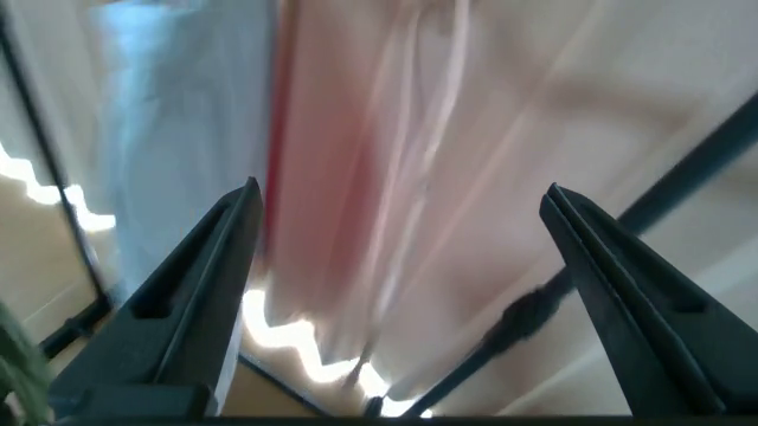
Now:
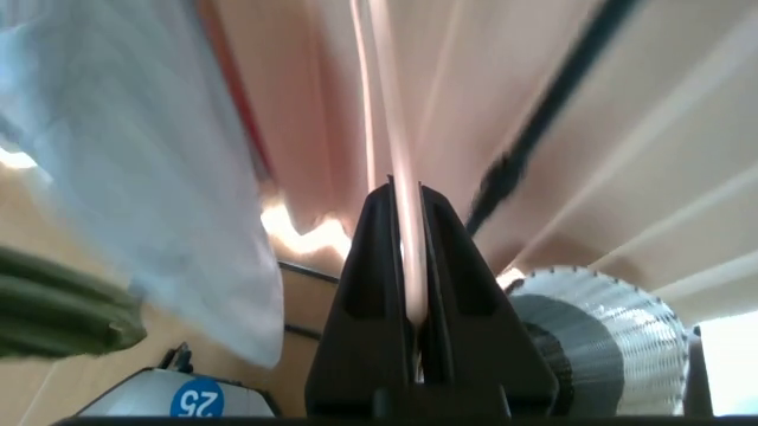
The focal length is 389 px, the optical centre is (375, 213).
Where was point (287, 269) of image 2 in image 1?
[240, 360]
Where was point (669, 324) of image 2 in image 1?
out of view
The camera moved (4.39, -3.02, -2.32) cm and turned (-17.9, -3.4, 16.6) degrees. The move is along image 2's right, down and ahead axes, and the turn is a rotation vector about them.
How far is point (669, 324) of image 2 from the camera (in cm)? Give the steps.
Same point in image 1: out of view, so can't triangulate
Depth by eye ~ 68.8 cm
